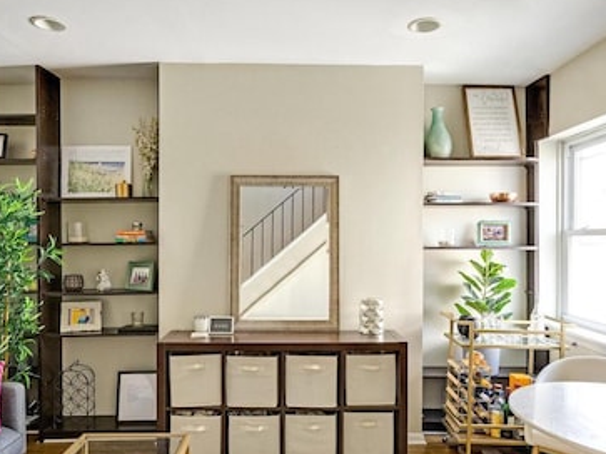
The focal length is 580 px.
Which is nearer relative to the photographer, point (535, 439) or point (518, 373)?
point (535, 439)

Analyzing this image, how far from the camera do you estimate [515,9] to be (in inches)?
111

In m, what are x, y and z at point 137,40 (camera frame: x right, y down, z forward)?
(-0.92, -1.04, 3.27)

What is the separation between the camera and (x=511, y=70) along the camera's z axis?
3803 mm

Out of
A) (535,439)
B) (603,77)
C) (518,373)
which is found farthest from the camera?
(518,373)

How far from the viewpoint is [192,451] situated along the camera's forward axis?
10.9 feet

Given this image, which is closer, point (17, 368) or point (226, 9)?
point (226, 9)

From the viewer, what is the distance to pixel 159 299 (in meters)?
3.73

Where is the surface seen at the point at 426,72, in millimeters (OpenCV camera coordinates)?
(812, -1012, 3863)

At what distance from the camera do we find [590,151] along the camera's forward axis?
3709 mm

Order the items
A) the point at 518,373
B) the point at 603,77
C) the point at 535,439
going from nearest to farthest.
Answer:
the point at 535,439
the point at 603,77
the point at 518,373

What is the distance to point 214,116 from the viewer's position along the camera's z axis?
375 centimetres

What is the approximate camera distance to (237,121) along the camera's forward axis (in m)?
3.75

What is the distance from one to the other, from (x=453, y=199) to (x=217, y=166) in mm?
1620

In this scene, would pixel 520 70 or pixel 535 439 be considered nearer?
pixel 535 439

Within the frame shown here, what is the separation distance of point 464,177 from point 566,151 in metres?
0.68

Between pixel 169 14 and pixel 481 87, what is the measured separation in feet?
7.56

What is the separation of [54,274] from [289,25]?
229cm

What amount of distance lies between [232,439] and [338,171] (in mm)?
1778

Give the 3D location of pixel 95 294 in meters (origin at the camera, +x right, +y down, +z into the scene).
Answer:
(-1.35, 0.44, 3.73)

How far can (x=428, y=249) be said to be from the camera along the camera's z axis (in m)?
4.01

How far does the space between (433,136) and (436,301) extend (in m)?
1.15

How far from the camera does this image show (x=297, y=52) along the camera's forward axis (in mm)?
3496
